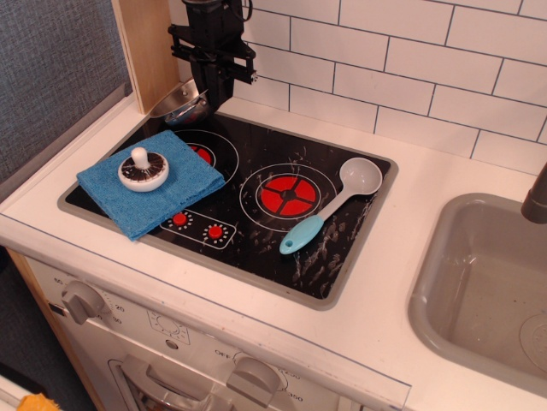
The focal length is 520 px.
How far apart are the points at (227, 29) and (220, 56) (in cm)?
2.5
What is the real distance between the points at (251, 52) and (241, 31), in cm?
4.2
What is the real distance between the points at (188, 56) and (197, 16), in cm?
4.7
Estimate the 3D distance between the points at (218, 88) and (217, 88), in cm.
0.1
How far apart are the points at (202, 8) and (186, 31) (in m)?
0.055
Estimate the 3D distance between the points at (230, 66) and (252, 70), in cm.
2.3
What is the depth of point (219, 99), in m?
0.511
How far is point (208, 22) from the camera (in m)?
0.457
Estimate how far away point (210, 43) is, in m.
0.471
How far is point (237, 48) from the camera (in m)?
0.475
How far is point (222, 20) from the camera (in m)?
0.469
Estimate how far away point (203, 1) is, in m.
0.443
